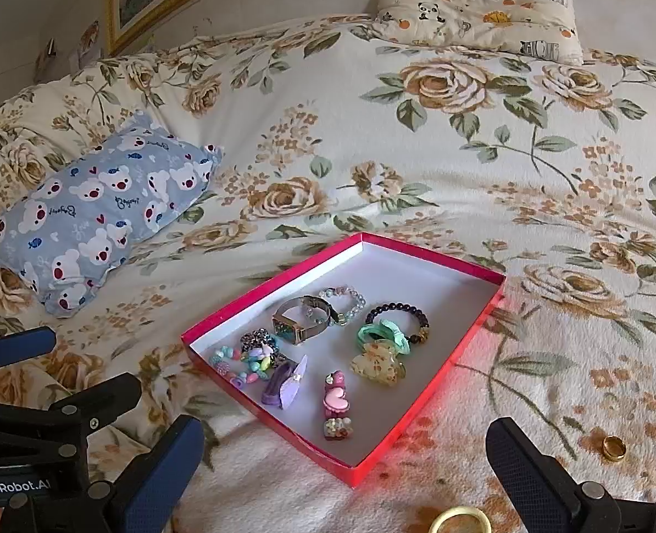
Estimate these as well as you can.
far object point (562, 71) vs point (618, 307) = point (562, 71)
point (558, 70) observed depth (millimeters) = 462
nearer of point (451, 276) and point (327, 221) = point (451, 276)
